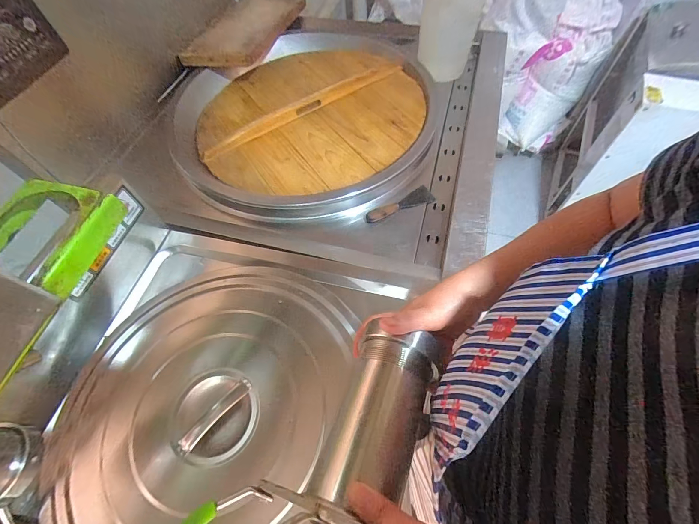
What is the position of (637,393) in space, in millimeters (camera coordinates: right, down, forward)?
(142, 65, 161)

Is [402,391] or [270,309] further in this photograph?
[270,309]

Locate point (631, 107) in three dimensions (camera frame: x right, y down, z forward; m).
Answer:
(1.020, -0.559, 1.184)

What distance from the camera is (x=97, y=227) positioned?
36.8 centimetres

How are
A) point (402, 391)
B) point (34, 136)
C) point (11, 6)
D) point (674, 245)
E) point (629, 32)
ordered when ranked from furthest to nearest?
point (629, 32) > point (34, 136) > point (11, 6) > point (402, 391) > point (674, 245)

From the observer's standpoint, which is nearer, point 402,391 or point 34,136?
point 402,391

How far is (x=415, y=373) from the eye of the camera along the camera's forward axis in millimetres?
296

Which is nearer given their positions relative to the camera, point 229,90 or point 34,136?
point 34,136

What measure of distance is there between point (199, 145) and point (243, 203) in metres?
0.285

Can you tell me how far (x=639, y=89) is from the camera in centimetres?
114.4

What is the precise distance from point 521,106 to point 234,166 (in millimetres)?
1690

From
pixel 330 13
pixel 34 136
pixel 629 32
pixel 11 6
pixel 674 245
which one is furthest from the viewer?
pixel 330 13

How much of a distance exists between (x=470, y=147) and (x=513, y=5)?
4.173 feet

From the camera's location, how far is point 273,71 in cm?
112.9

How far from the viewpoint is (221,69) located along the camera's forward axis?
107.3cm

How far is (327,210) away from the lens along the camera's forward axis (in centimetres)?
80.9

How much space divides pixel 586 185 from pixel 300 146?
46.16 inches

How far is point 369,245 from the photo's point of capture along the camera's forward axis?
30.12 inches

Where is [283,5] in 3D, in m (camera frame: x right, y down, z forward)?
(-0.259, -1.010, 1.286)

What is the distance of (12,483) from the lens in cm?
36.1

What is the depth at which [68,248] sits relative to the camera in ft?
1.129

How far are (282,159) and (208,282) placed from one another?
0.434 m

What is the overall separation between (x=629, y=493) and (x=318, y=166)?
2.715ft
